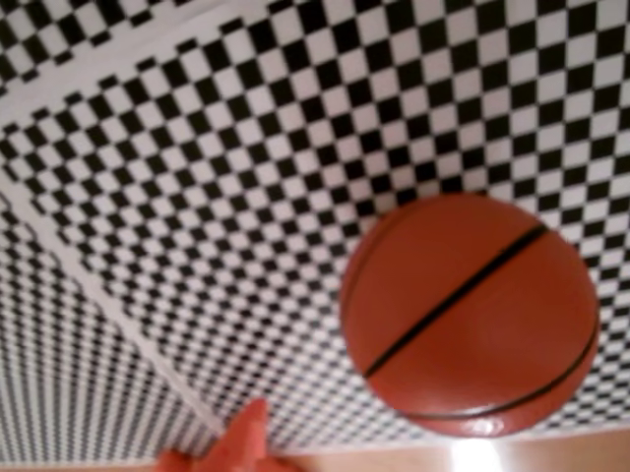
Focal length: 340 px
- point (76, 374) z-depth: 6.8 inches
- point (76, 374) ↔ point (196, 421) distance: 2.6 inches
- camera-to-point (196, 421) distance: 7.4 inches
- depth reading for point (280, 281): 5.0 inches
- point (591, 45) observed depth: 3.0 inches
